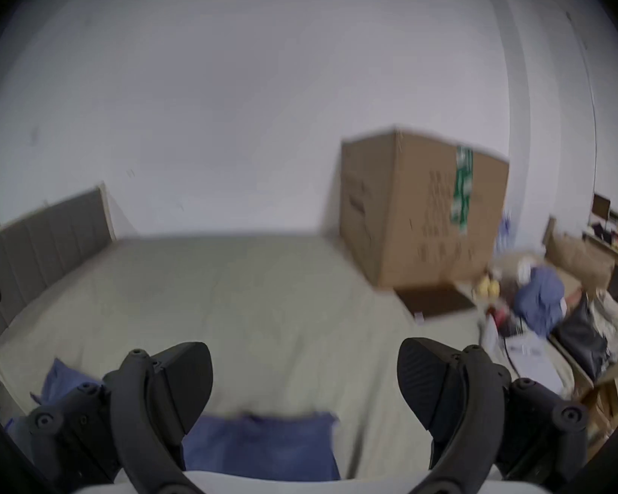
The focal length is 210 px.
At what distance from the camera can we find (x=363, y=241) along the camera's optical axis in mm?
759

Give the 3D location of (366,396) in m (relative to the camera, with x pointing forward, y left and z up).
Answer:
(0.357, -0.115, -0.303)

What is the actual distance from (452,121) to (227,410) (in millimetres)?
1758

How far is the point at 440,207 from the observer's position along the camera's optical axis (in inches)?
23.47

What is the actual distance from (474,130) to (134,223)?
2371 millimetres

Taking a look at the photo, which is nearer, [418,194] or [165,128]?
[418,194]

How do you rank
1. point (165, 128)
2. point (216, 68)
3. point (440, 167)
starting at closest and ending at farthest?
point (440, 167)
point (216, 68)
point (165, 128)

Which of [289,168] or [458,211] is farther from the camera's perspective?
[289,168]

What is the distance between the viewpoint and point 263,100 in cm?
90.1

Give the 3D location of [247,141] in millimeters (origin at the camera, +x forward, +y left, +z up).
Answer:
(975, 311, 535)

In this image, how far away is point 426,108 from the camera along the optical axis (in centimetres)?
100.6

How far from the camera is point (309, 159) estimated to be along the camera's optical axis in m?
1.06

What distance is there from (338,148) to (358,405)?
110.4cm

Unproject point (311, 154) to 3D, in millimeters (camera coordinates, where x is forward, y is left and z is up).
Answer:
(1052, -13, 484)

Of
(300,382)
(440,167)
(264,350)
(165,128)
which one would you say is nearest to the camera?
(300,382)

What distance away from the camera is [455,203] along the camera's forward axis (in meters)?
0.60

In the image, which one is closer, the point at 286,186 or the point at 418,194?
the point at 418,194

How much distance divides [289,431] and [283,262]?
2.269 ft

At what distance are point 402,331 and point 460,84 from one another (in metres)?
1.62

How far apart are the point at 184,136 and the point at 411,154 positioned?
1.06m

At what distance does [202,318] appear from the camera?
0.54m

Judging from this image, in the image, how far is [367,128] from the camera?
3.382 ft

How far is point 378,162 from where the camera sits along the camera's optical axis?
0.59 metres
